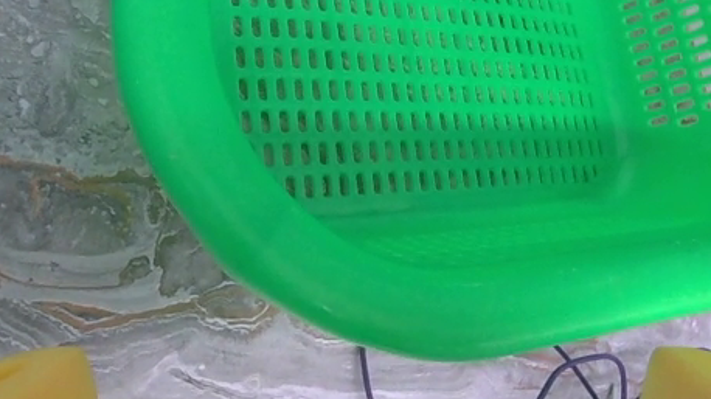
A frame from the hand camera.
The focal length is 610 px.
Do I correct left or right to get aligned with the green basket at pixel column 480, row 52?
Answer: right
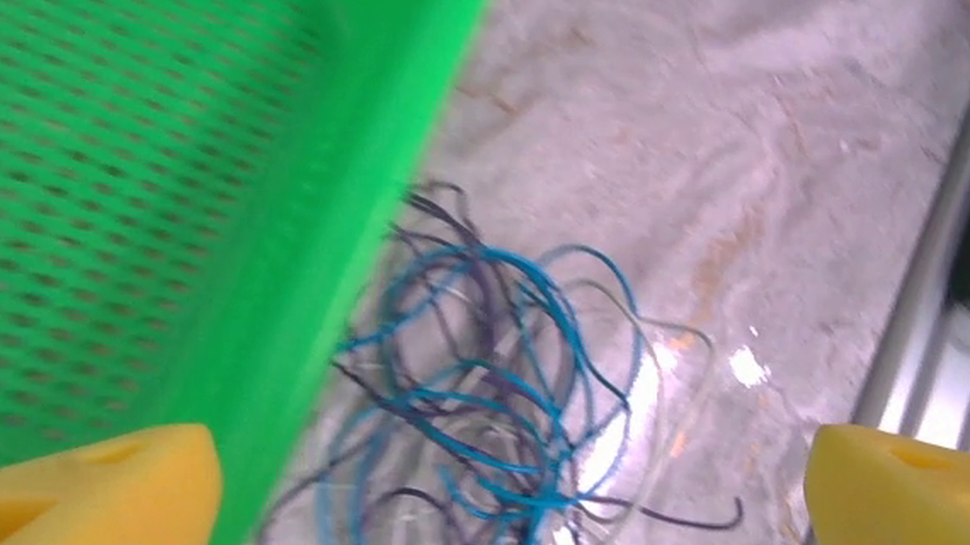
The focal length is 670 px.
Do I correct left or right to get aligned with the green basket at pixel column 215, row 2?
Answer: left
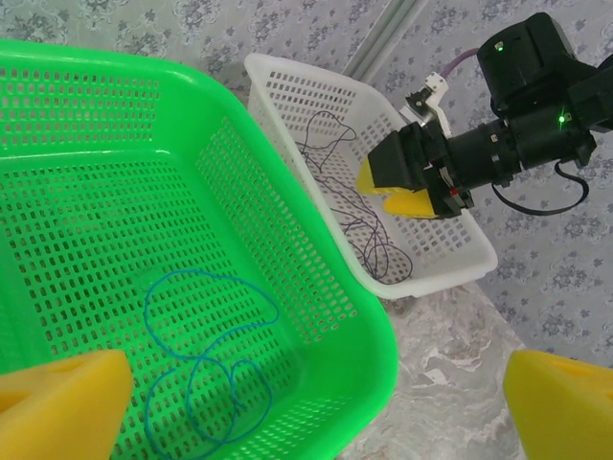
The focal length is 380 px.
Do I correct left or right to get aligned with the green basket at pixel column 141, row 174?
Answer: left
